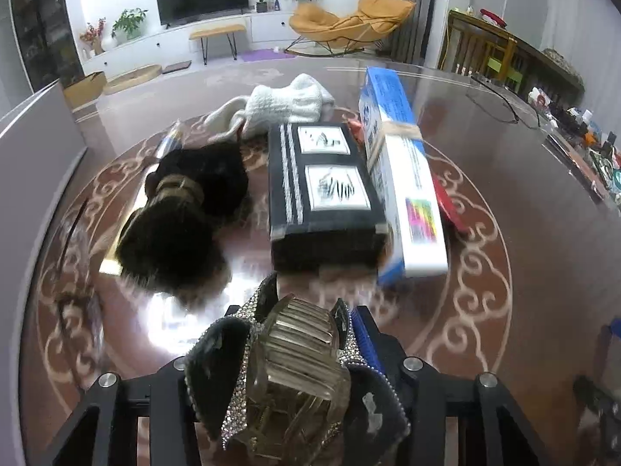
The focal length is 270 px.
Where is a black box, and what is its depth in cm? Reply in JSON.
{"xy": [324, 207], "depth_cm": 12.5}
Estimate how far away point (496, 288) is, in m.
0.135
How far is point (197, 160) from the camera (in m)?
0.146
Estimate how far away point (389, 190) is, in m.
0.121
